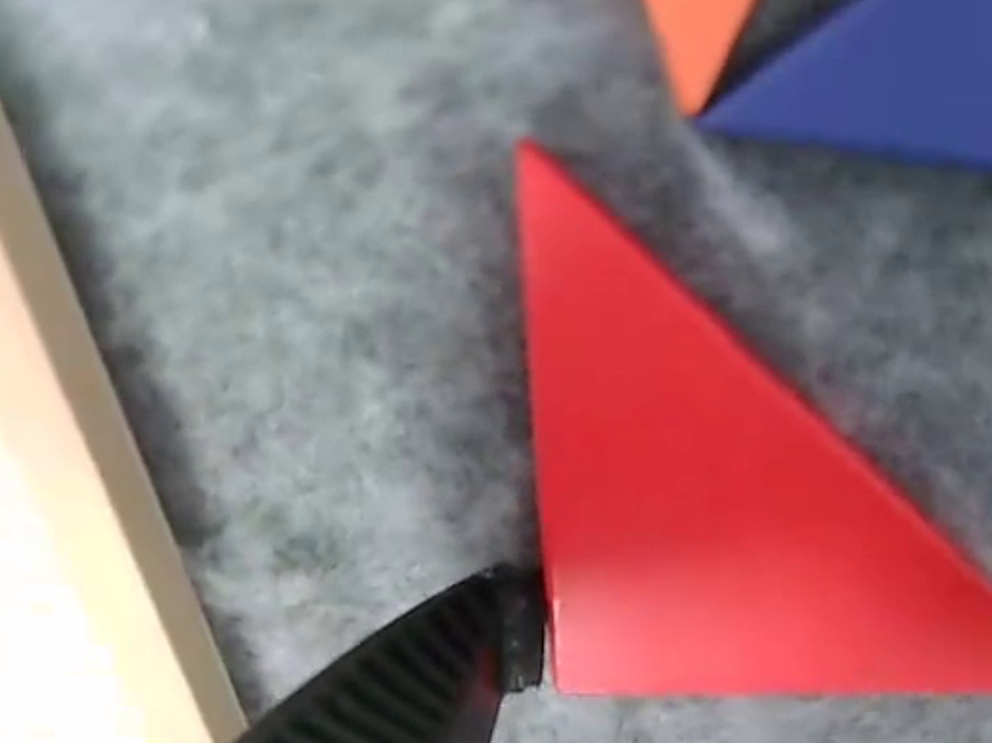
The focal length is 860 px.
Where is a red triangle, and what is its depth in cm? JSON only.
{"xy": [709, 491], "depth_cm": 10.4}
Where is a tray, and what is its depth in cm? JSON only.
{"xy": [96, 452], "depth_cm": 10.3}
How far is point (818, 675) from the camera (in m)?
0.113
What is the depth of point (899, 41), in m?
0.081
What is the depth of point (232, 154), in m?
0.094
